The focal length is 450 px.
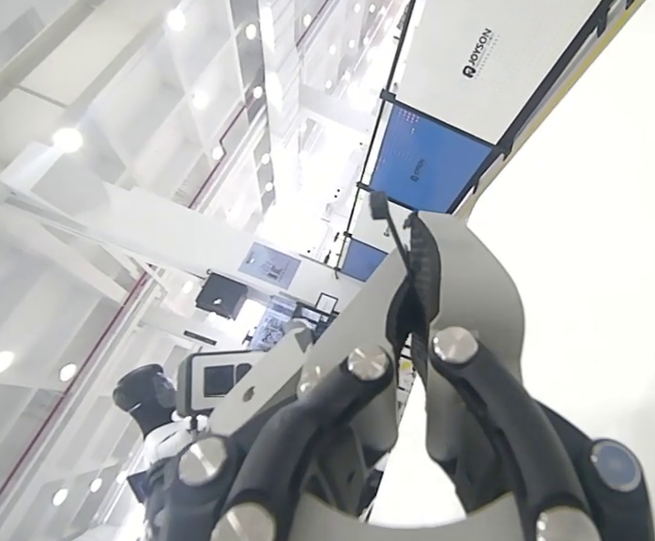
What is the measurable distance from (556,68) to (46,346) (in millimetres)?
7015

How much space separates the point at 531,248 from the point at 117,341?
7315mm

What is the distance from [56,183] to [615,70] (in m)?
5.720

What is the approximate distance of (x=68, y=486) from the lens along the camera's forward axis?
7.331m

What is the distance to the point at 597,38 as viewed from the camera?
1944 millimetres

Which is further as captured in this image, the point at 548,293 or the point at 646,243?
the point at 548,293

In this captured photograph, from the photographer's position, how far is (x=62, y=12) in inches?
218.66

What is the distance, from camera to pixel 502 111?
259.4 cm

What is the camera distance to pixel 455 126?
285.5 cm

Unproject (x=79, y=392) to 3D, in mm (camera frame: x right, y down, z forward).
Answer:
(-3269, 1639, 6773)

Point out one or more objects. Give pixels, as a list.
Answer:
- thin black zip tie (388, 215)

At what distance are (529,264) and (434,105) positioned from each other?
8.999 feet

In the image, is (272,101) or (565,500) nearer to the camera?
(565,500)

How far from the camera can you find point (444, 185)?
3.397 metres

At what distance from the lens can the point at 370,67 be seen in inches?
281.67

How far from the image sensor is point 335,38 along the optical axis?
7.140 meters

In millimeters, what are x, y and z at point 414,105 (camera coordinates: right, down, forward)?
(651, -1180, 2880)

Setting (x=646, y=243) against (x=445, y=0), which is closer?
(x=646, y=243)
